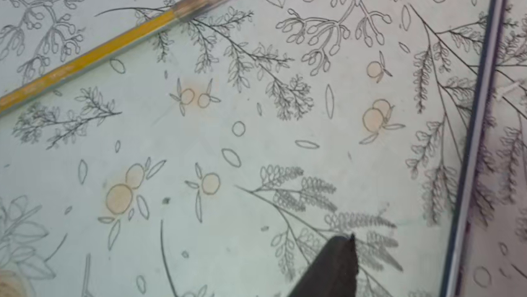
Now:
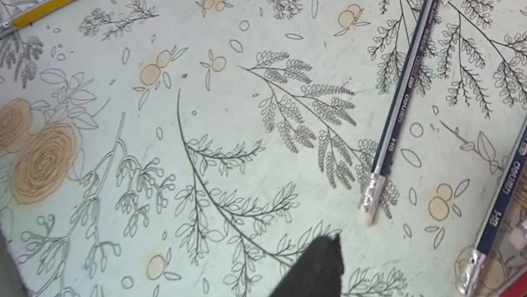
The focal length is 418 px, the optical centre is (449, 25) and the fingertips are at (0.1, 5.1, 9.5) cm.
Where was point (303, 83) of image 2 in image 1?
[326, 211]
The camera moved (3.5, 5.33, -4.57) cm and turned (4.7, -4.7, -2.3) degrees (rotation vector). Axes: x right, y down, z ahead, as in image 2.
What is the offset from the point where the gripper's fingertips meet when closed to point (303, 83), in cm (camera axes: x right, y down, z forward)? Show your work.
Match in image 1: (326, 211)
Lens distortion: small
Without the rotation = (326, 211) rotated by (-4.7, 4.7, 2.3) degrees = (350, 245)
Disparity in y = 245 - 83 = 162 px
Pixels from centre = 245 - 25 = 220 px
Depth = (focal length × move down - pixels from centre × move ahead) / disparity = (418 × 5.33 - 220 × (-4.57)) / 162 = (2227.94 - (-1005.4)) / 162 = 3233.34 / 162 = 20.0 cm
Right of the camera ≈ -7.0 cm
Down from the camera ≈ 2.6 cm
Offset = (right, down, depth) - fingertips = (-7.0, 2.6, 20.0) - (0.1, 5.1, 9.5) = (-7.1, -2.5, 10.5) cm
Would closing now pinch that exact spot? no
